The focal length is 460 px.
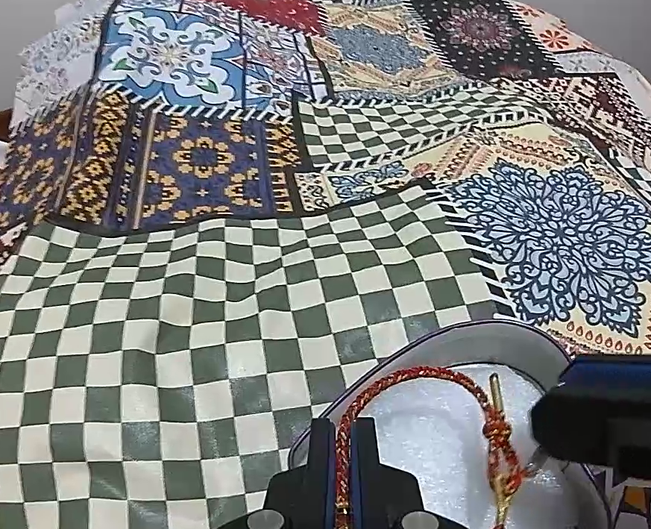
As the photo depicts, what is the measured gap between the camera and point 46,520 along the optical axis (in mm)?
125

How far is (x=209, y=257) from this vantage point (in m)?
0.220

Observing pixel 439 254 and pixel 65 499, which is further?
pixel 439 254

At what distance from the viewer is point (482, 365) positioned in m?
0.152

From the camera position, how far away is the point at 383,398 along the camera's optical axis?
15.0 centimetres

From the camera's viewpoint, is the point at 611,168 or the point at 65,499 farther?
the point at 611,168

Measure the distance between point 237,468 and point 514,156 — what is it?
0.825ft

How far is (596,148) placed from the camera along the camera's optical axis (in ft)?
1.045

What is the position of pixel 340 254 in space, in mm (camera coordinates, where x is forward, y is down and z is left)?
(219, -5, -7)

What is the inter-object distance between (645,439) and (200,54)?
1.316 ft

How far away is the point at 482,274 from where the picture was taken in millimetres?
201

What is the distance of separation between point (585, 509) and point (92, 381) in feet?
0.583

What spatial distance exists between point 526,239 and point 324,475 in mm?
175

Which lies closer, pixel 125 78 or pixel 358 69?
pixel 125 78

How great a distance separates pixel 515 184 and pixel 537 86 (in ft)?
1.014

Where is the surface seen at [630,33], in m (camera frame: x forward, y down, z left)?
(1.257, -0.892, -1.091)

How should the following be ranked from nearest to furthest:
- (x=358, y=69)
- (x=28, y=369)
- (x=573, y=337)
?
(x=28, y=369) → (x=573, y=337) → (x=358, y=69)

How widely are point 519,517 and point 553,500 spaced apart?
0.012 metres

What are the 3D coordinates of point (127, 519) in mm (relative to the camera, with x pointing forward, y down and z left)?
(132, 87, 71)

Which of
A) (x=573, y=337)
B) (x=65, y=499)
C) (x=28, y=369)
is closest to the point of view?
(x=65, y=499)

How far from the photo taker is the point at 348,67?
45.6 cm

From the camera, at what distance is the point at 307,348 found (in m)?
0.181

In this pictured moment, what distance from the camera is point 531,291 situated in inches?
7.79
